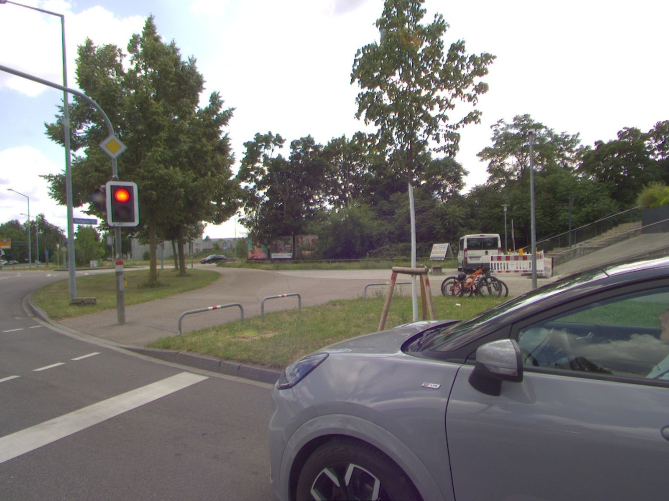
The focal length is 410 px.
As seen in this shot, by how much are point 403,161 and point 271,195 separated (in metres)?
51.7

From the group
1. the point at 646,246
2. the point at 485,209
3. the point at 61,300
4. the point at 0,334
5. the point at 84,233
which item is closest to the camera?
the point at 0,334

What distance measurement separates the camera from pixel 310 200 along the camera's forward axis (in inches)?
2214

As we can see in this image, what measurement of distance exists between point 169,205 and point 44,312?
10420 mm

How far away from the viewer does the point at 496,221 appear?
46.9m

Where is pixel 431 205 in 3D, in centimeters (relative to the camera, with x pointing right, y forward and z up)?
(1068, 4494, 477)

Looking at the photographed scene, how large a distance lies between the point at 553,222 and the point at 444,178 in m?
13.8

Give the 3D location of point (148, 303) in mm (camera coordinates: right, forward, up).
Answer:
(-5950, 13390, -1636)

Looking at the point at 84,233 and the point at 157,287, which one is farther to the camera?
the point at 84,233

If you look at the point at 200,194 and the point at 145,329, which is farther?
the point at 200,194

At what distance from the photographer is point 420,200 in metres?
47.1

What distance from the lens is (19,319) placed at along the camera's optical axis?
10913 mm

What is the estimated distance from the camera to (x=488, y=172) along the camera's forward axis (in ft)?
161

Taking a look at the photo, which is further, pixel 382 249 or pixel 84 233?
pixel 84 233

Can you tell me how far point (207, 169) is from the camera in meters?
19.6

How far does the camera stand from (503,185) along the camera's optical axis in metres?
51.1

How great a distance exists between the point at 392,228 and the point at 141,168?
30818 mm

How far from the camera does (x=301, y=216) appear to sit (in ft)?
171

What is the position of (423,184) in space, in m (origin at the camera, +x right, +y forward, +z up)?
(10.92, 49.92, 7.72)

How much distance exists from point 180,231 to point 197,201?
1162 centimetres

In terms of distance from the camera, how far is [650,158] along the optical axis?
123 ft

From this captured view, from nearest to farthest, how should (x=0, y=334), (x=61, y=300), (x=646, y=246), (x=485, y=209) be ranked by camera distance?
1. (x=0, y=334)
2. (x=61, y=300)
3. (x=646, y=246)
4. (x=485, y=209)

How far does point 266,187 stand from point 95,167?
37.0 metres
